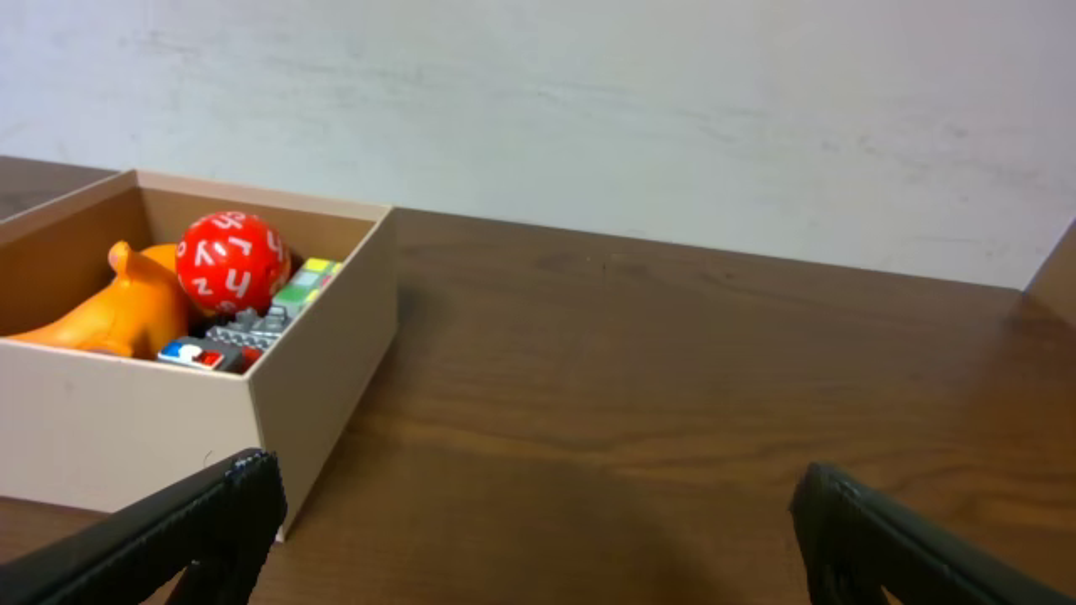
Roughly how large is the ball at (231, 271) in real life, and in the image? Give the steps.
Physical span: about 5.9 cm
Opposite edges: (230, 312), (234, 213)
Apparent span = sqrt((234 - 230)^2 + (312 - 213)^2) = 99 px
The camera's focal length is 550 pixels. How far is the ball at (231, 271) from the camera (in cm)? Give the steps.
Distance = focal length * physical span / apparent span = 550 * 5.9 / 99 = 32.8 cm
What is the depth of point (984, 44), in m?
0.502
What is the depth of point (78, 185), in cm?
57.1
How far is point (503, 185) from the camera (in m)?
0.598
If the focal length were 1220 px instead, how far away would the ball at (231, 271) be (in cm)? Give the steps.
Distance = focal length * physical span / apparent span = 1220 * 5.9 / 99 = 72.7 cm
